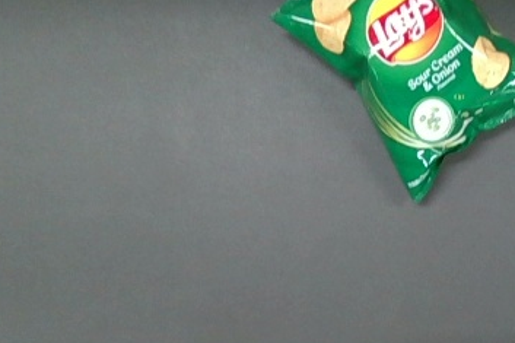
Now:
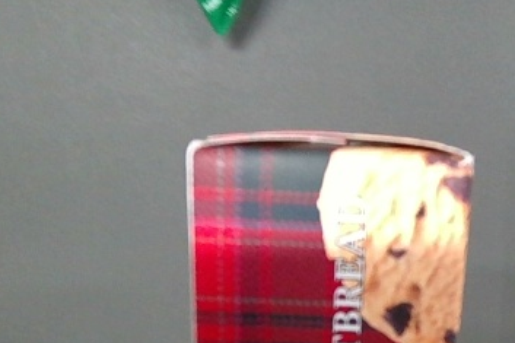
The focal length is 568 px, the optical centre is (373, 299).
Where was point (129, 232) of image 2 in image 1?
[334, 336]
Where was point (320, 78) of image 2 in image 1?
[484, 226]
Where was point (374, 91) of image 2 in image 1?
out of view
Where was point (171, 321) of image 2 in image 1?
out of view
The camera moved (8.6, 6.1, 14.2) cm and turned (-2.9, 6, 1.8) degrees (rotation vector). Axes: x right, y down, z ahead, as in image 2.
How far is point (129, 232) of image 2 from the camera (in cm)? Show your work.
Match in image 1: (334, 336)
Lens distortion: small
Corrected for the turn = (334, 336) rotated by (2.9, -6, -1.8) degrees = (274, 310)
Disparity in x = 274 - 129 = 145 px
Pixels from centre = 274 - 373 = -99 px
Depth = (focal length * move right - pixels from centre * move ahead) / disparity = (568 * 8.6 - (-99) * 14.2) / 145 = (4884.8 - (-1405.8)) / 145 = 6290.6 / 145 = 43.4 cm
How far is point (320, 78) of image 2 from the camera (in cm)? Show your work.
Match in image 1: (484, 226)
Lens distortion: small
Corrected for the turn = (484, 226) rotated by (2.9, -6, -1.8) degrees = (421, 195)
Disparity in y = 195 - 78 = 117 px
Pixels from centre = 195 - 299 = -104 px
Depth = (focal length * move down - pixels from centre * move ahead) / disparity = (568 * 6.1 - (-104) * 14.2) / 117 = (3464.8 - (-1476.8)) / 117 = 4941.6 / 117 = 42.2 cm
